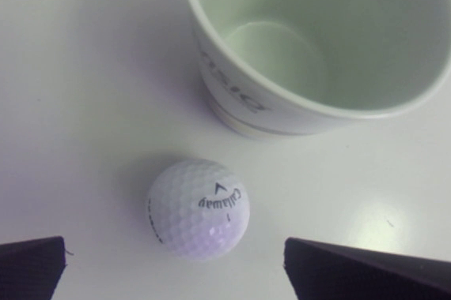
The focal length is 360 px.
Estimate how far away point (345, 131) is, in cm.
17.3
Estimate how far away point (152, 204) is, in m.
0.141
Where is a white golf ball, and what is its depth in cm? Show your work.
Pixel: (199, 208)
Opposite edges: (146, 209), (249, 209)
Span in pixels = 249 - 146 = 103 px
Physical span ~ 4.0 cm
Depth = focal length * physical span / span in pixels = 360 * 4.0 / 103 = 14.0 cm
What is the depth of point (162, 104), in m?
0.178
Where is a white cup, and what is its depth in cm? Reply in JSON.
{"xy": [319, 5], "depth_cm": 14.2}
